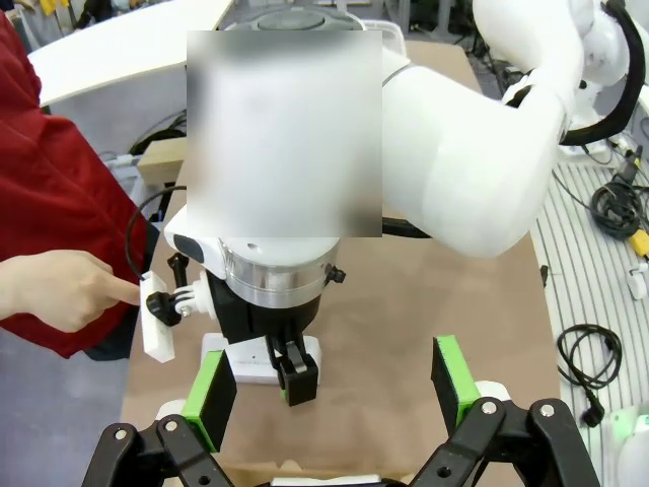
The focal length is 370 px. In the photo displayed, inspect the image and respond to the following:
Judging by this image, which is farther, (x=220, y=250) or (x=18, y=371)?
(x=18, y=371)

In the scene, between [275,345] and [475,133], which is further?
[275,345]

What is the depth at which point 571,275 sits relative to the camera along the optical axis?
0.63m

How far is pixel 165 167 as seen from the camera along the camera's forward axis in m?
1.60

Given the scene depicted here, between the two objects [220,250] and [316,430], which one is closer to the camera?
[220,250]

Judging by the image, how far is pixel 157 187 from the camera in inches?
66.87

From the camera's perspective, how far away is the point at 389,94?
187mm

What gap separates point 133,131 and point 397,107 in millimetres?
2359

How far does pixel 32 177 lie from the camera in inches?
16.80

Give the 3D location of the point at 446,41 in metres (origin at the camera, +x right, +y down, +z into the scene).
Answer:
(0.845, -1.476, 2.234)

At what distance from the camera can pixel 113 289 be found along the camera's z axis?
0.35 metres

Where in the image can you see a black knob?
[335, 275]

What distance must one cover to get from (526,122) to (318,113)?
0.11 m

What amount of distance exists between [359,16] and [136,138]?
6.517 ft

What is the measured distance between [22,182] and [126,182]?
1504 millimetres

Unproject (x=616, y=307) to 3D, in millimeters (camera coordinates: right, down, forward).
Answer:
(591, 119, 585)

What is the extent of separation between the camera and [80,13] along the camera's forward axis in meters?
2.57

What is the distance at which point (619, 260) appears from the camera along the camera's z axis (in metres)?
0.64

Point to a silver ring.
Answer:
[273, 285]
